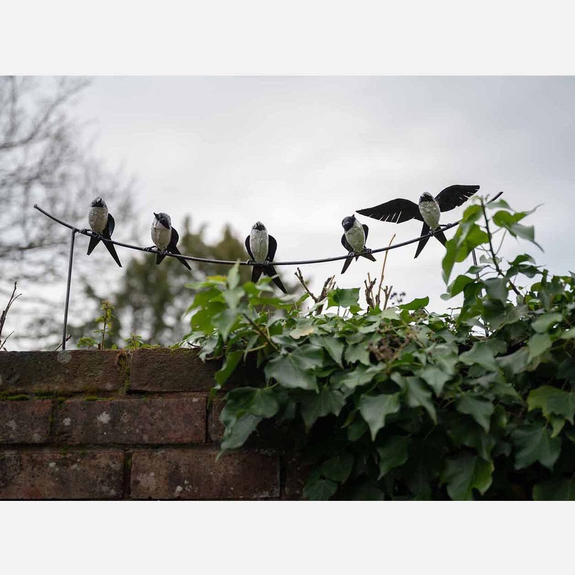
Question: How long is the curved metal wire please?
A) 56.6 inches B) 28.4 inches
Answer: B)

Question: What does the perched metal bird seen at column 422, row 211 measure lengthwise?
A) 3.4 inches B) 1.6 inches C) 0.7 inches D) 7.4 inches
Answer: D)

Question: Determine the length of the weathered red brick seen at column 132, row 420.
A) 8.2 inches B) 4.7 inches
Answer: A)

